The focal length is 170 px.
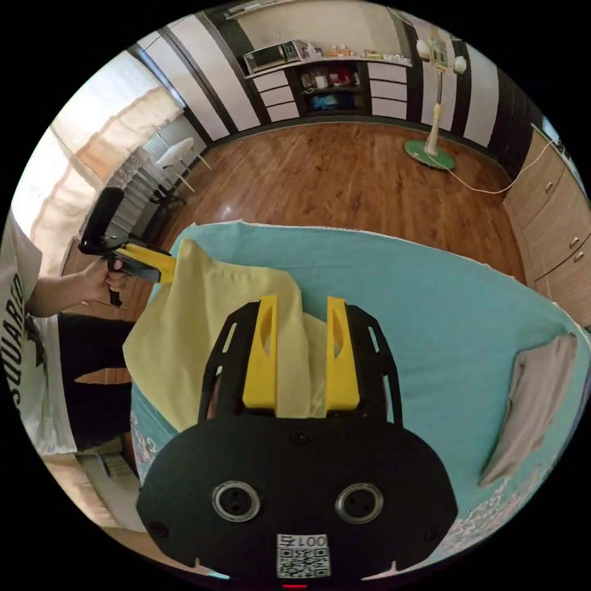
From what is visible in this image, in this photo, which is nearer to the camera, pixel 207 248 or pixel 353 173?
pixel 207 248

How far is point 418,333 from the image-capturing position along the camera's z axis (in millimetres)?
190

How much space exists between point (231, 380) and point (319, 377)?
0.483 ft

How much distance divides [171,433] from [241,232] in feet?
1.38

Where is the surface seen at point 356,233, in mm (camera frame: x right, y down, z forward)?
(97, -106, 251)

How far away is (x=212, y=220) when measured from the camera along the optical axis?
118.2 centimetres

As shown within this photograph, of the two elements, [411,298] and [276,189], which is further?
[276,189]

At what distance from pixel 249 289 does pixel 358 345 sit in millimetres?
191

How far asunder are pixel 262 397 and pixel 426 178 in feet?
4.79

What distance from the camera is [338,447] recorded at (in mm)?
40

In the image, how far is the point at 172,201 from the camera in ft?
4.73

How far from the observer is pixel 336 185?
944mm

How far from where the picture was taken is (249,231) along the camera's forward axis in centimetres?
29.7

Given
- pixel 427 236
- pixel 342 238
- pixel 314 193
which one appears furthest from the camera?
pixel 314 193

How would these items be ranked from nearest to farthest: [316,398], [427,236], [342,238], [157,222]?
[316,398] < [342,238] < [427,236] < [157,222]

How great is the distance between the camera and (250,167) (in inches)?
50.90

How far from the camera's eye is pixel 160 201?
4.461ft

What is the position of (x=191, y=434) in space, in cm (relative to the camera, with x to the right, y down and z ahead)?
(-3.6, 4.6, 4.2)

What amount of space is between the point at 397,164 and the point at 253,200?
43.07 inches

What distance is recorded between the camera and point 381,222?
0.80 meters

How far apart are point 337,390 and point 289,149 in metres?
1.83

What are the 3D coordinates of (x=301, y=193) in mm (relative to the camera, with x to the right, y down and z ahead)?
(38, -691, 996)

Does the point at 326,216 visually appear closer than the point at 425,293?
No
